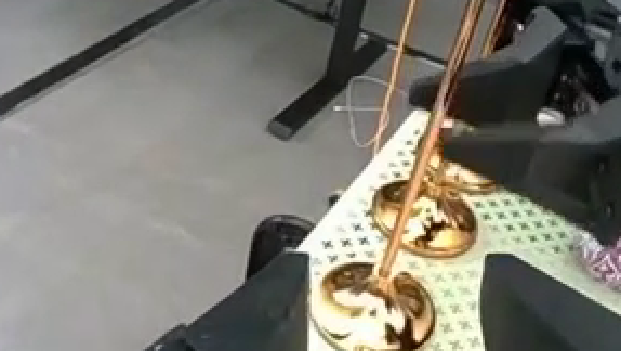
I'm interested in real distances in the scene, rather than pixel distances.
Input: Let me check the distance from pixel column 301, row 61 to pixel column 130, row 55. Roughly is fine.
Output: 0.6 m
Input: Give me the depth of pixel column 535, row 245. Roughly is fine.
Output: 0.4 m
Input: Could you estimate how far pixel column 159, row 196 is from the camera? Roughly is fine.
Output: 1.8 m
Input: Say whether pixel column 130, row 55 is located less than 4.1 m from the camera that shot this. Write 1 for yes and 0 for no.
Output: 1
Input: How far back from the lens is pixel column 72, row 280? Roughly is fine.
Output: 1.6 m
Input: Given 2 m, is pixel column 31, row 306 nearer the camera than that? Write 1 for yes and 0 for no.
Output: 1
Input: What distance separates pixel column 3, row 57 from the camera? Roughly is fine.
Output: 2.2 m
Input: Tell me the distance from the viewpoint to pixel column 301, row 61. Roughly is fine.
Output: 2.5 m
